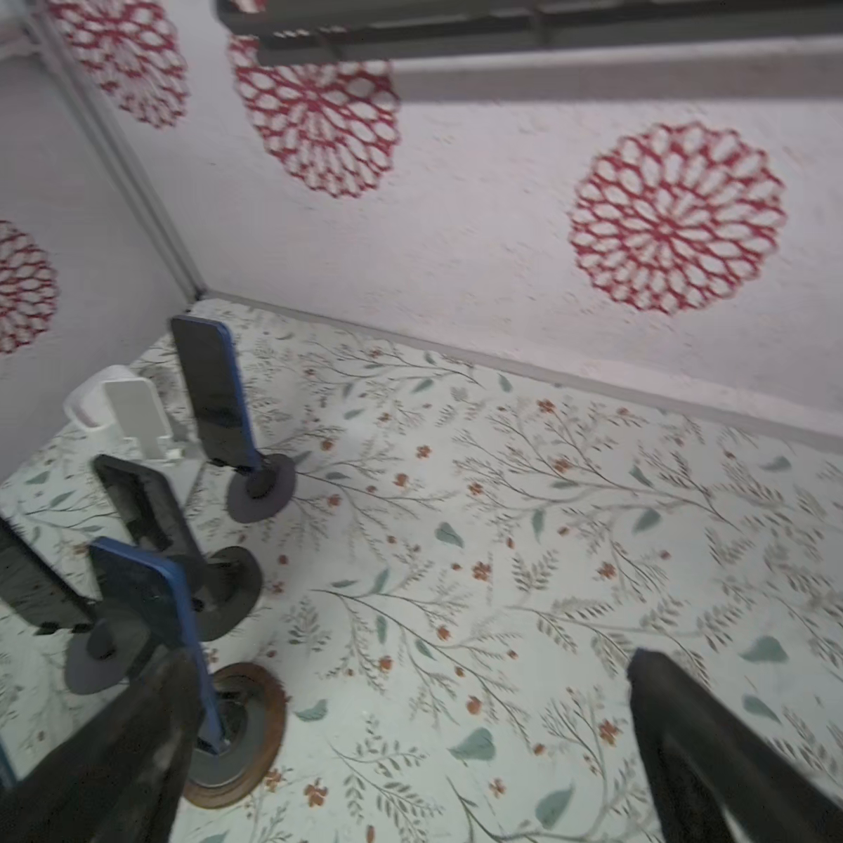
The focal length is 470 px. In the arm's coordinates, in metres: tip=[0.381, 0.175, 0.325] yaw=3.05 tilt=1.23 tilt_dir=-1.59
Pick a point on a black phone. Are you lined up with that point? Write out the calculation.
Black phone: pixel (204, 343)
Spot straight below the gripper: (508, 831)
Gap right in the picture ~ -0.225 m
Gap up in the picture ~ 0.304 m
Picture right, in the arm's axes = (cos(yaw), sin(yaw)) = (cos(3.05), sin(3.05)) = (-0.996, 0.091)
Picture up, in the arm's axes = (-sin(yaw), cos(yaw)) = (-0.091, -0.996)
Move = gap right * picture right + gap up * picture up = -0.225 * (-0.996, 0.091) + 0.304 * (-0.091, -0.996) = (0.196, -0.323) m
New position = tip + move = (0.381, 0.175) + (0.196, -0.323) = (0.577, -0.148) m
Length of the move = sqrt(0.196**2 + (-0.323)**2) = 0.378 m
Lined up (within 0.02 m)? 0.378 >= 0.02, so no
